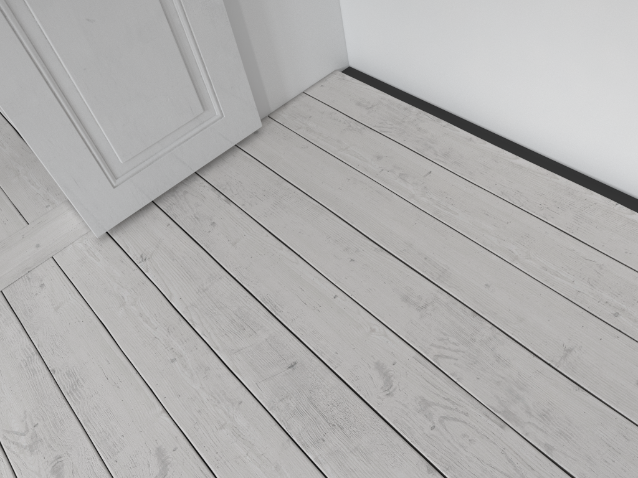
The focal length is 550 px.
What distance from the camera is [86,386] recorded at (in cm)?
140

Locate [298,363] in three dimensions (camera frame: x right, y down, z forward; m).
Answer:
(-0.05, 0.31, 1.34)

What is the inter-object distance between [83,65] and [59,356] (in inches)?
30.3

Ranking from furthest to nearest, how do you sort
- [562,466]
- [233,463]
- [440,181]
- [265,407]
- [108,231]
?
[108,231] → [440,181] → [265,407] → [233,463] → [562,466]

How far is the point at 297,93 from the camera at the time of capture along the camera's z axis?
2.06 meters

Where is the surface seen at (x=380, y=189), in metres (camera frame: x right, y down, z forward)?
(0.19, -0.14, 1.67)

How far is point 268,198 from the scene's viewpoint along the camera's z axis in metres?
1.73

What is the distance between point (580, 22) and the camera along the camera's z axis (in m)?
1.33

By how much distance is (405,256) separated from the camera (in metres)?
1.49

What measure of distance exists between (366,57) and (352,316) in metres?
1.09

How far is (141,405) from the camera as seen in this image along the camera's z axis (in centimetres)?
134

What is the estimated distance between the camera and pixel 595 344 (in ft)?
4.08

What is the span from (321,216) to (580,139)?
29.9 inches

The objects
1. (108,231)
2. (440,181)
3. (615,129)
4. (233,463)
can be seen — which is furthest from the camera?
(108,231)

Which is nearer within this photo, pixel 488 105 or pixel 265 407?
pixel 265 407

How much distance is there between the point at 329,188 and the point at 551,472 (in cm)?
98

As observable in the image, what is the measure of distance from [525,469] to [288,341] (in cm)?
60

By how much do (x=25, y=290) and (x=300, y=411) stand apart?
0.96 m

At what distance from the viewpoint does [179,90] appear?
1646 mm

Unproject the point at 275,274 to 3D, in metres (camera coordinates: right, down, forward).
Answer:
(-0.12, 0.10, 1.53)

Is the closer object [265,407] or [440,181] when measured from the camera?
[265,407]

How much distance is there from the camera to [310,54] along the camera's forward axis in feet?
6.58

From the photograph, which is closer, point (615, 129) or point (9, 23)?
point (9, 23)
